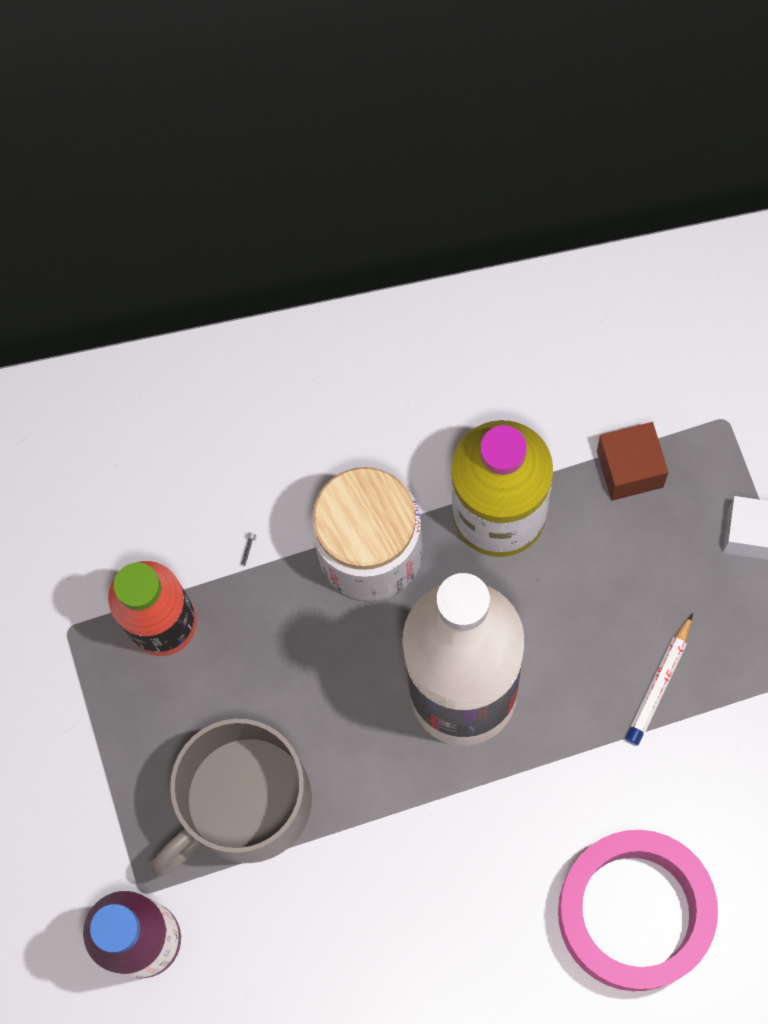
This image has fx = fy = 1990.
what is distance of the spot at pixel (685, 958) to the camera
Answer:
1.32 m
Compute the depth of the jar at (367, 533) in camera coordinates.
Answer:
1.35 m
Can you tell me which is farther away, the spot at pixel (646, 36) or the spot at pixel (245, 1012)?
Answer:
the spot at pixel (646, 36)
